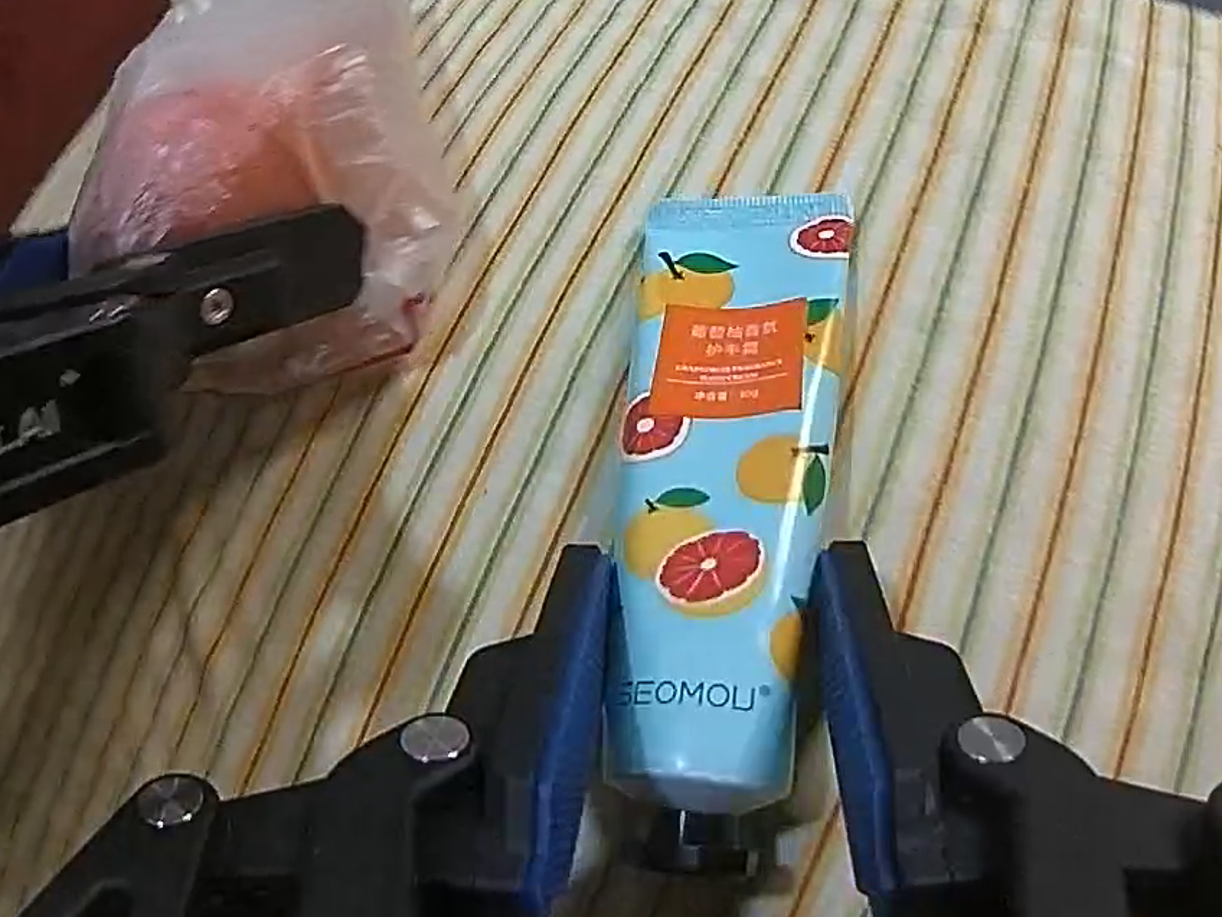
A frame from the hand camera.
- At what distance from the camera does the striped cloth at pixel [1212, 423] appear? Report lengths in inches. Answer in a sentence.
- The striped cloth at pixel [1212, 423] lies at roughly 4.8 inches from the camera.
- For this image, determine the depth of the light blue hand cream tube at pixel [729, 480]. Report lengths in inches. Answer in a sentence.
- The range from the camera to the light blue hand cream tube at pixel [729, 480] is 4.6 inches.
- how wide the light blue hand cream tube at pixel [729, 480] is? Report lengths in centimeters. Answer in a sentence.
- A grasp on the light blue hand cream tube at pixel [729, 480] requires a jaw opening of about 2.8 centimeters.
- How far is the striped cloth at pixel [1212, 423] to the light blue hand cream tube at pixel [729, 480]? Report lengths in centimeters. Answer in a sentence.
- From the striped cloth at pixel [1212, 423] to the light blue hand cream tube at pixel [729, 480] it is 7.5 centimeters.
